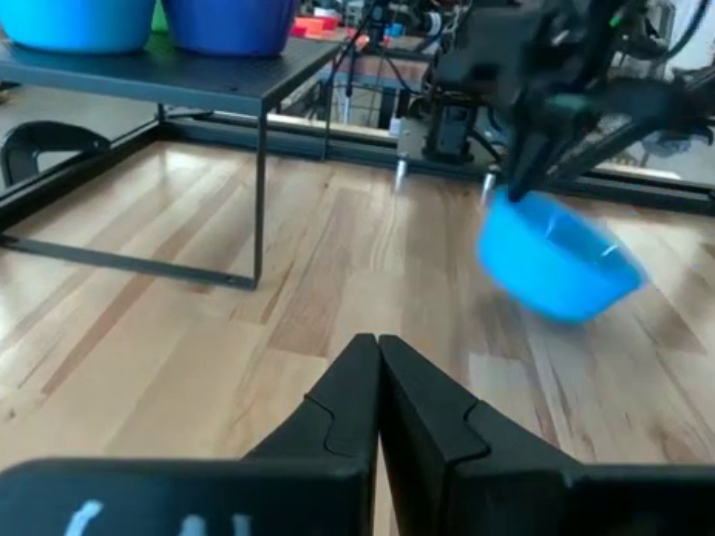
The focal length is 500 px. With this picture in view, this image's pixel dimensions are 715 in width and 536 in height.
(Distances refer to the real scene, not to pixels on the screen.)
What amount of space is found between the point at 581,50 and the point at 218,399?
0.31 m

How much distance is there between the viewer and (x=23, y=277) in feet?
1.11

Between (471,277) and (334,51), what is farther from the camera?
(334,51)

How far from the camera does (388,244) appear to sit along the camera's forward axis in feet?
1.48

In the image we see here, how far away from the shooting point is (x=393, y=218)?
503 mm

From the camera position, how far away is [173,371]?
0.919 feet

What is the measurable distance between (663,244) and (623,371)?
256mm

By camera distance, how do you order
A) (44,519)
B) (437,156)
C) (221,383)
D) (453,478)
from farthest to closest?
(437,156), (221,383), (453,478), (44,519)

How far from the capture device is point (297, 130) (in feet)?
2.16

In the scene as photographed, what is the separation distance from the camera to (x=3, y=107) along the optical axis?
121.80 inches

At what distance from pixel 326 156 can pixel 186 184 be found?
7.46 inches

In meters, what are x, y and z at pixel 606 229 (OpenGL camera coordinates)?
(0.266, 0.041, -0.545)

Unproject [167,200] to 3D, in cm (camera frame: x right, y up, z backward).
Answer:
(-18.3, 6.5, -47.6)

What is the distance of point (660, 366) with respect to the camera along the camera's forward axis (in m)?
0.34

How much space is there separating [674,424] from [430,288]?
0.18m

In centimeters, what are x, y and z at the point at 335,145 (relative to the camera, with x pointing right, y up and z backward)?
(-2.8, 15.3, -63.0)

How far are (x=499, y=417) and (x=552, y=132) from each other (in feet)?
1.09

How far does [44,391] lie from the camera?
254 millimetres

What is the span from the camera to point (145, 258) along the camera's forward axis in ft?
1.25

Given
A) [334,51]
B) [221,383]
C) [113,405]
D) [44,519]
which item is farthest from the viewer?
[334,51]

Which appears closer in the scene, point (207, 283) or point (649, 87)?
point (649, 87)

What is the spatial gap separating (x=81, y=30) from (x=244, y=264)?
0.20 m

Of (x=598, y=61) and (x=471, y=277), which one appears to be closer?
(x=598, y=61)
